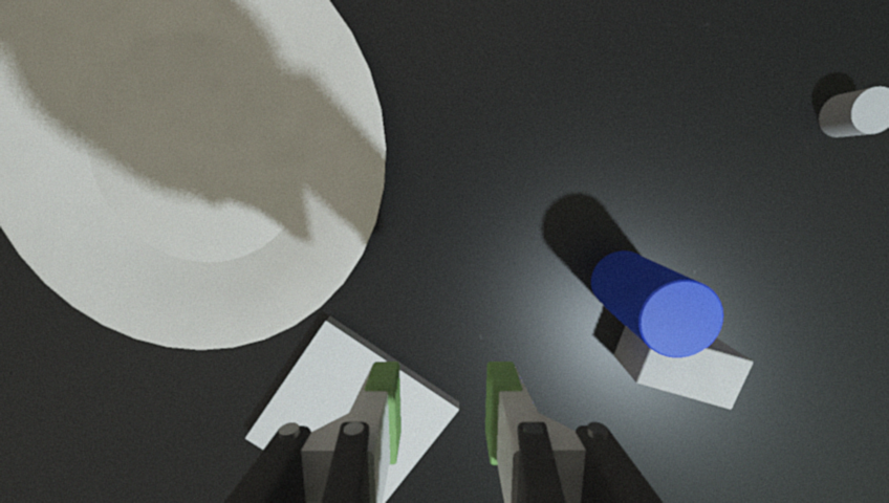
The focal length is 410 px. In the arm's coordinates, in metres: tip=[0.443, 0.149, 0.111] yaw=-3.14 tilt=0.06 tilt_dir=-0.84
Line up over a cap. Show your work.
Cap: at (855, 112)
Where the gripper would land: (450, 297)
Offset right in the image ≈ 0.194 m
Offset up in the image ≈ 0.101 m
Image right, in the arm's axes = (cos(yaw), sin(yaw)) = (cos(-3.14), sin(-3.14)) = (-1.000, -0.002)
Image up, in the arm's axes = (-sin(yaw), cos(yaw)) = (0.002, -1.000)
Move = offset right × image right + offset up × image up = 0.194 × (-1.000, -0.002) + 0.101 × (0.002, -1.000) = (-0.194, -0.101) m
Goal = tip + move = (0.443, 0.149) + (-0.194, -0.101) = (0.249, 0.048) m
Length of the move = √((-0.194)² + (-0.101)²) = 0.219 m
Lined up before moving (within 0.02 m)? 0.219 ≥ 0.02, so no
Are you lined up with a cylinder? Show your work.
Cylinder: at (658, 304)
Where the gripper would land: (450, 297)
Offset right in the image ≈ 0.087 m
Offset up in the image ≈ 0.018 m
Image right, in the arm's axes = (cos(yaw), sin(yaw)) = (cos(-3.14), sin(-3.14)) = (-1.000, -0.002)
Image up, in the arm's axes = (-sin(yaw), cos(yaw)) = (0.002, -1.000)
Move = offset right × image right + offset up × image up = 0.087 × (-1.000, -0.002) + 0.018 × (0.002, -1.000) = (-0.087, -0.018) m
Goal = tip + move = (0.443, 0.149) + (-0.087, -0.018) = (0.356, 0.131) m
Length of the move = √((-0.087)² + (-0.018)²) = 0.089 m
Lined up (within 0.02 m)? 0.089 ≥ 0.02, so no
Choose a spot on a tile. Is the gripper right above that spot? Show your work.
Tile: at (337, 387)
Where the gripper would land: (450, 297)
Offset right in the image ≈ -0.068 m
Offset up in the image ≈ -0.055 m
Image right, in the arm's axes = (cos(yaw), sin(yaw)) = (cos(-3.14), sin(-3.14)) = (-1.000, -0.002)
Image up, in the arm's axes = (-sin(yaw), cos(yaw)) = (0.002, -1.000)
Move = offset right × image right + offset up × image up = -0.068 × (-1.000, -0.002) + (-0.055) × (0.002, -1.000) = (0.068, 0.055) m
Goal = tip + move = (0.443, 0.149) + (0.068, 0.055) = (0.511, 0.204) m
Length of the move = √(0.068² + 0.055²) = 0.087 m
Lined up (within 0.02 m)? 0.087 ≥ 0.02, so no
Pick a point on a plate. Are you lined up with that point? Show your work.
Plate: at (188, 160)
Where the gripper would land: (450, 297)
Offset right in the image ≈ -0.146 m
Offset up in the image ≈ 0.078 m
Image right, in the arm's axes = (cos(yaw), sin(yaw)) = (cos(-3.14), sin(-3.14)) = (-1.000, -0.002)
Image up, in the arm's axes = (-sin(yaw), cos(yaw)) = (0.002, -1.000)
Move = offset right × image right + offset up × image up = -0.146 × (-1.000, -0.002) + 0.078 × (0.002, -1.000) = (0.146, -0.078) m
Goal = tip + move = (0.443, 0.149) + (0.146, -0.078) = (0.589, 0.071) m
Length of the move = √(0.146² + (-0.078)²) = 0.166 m
Lined up (within 0.02 m)? 0.166 ≥ 0.02, so no
